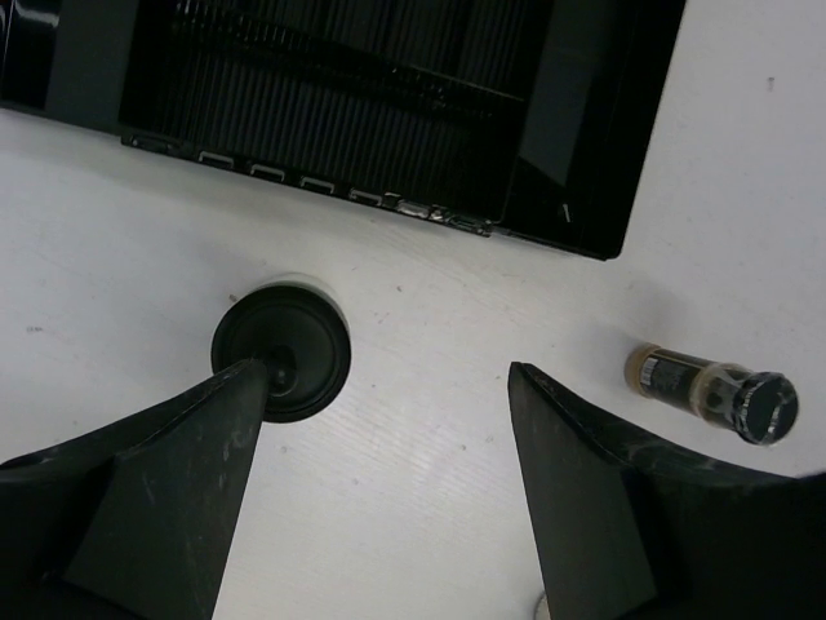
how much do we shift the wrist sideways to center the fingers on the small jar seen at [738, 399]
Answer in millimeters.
Roughly 188mm right.

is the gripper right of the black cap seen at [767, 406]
Nope

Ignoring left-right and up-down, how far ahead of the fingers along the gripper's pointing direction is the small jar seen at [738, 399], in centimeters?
5.7cm more.

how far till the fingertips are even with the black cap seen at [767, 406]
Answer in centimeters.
That'd be 5.4cm.

